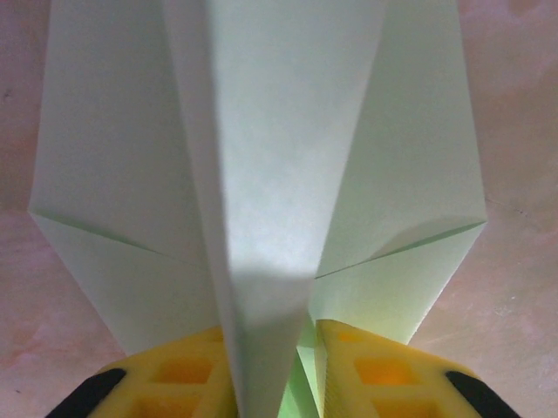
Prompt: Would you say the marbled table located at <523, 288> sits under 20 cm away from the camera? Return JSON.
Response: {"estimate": true}

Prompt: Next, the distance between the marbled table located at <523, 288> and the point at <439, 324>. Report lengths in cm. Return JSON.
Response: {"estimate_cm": 2.4}

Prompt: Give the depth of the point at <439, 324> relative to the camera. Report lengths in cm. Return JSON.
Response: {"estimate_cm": 9.5}

